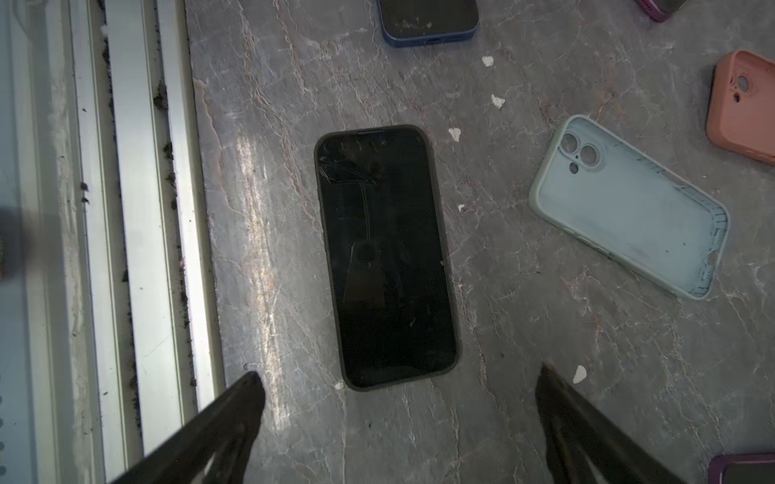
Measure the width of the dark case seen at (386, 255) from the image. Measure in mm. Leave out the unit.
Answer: 75
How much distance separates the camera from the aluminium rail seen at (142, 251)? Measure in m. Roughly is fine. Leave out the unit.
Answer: 0.16
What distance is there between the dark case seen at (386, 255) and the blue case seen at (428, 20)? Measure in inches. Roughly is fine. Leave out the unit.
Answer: 6
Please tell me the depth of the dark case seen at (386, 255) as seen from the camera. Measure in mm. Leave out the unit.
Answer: 175
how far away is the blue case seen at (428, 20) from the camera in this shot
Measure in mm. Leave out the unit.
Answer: 192
